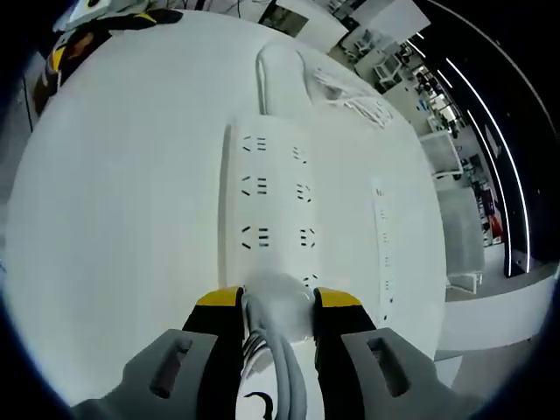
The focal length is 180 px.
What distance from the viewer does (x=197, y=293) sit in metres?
0.144

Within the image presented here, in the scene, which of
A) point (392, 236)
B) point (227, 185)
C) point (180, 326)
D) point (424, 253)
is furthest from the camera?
point (424, 253)

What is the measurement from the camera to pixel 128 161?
0.449 ft

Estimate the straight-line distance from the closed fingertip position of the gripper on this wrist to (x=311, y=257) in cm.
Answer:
5.1

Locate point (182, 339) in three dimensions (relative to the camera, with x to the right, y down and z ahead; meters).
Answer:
(-0.040, 0.054, 0.054)

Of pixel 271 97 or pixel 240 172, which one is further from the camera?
pixel 271 97

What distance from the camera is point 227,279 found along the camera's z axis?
0.160 m

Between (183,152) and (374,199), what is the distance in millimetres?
303

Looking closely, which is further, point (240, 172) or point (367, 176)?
point (367, 176)

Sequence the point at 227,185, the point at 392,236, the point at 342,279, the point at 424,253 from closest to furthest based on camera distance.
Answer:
1. the point at 227,185
2. the point at 342,279
3. the point at 392,236
4. the point at 424,253

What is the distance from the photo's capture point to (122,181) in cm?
13.1

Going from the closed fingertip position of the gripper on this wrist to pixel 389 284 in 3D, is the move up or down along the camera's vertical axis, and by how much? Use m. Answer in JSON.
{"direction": "down", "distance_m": 0.082}

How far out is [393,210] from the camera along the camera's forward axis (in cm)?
32.9

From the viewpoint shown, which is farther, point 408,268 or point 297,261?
point 408,268

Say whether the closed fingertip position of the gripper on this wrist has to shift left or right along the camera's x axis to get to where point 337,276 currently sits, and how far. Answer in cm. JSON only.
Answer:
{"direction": "right", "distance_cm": 6.4}

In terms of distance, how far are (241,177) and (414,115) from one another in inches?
102.96

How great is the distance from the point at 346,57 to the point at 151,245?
4541 mm

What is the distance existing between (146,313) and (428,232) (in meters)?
0.664

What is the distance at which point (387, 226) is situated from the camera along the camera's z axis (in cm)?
30.3

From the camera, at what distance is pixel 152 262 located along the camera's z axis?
0.131 metres

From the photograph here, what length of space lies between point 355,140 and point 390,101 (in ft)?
8.752

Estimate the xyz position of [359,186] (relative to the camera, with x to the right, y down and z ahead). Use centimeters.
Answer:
(13.3, -3.7, 28.6)

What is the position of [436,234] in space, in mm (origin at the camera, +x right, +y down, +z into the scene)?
(564, 92, 481)

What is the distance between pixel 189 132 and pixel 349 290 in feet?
0.925

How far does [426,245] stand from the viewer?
0.404 m

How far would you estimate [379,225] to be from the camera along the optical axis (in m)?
0.290

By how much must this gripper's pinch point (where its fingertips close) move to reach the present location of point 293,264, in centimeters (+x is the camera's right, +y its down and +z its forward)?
(0.2, -0.7, 3.0)
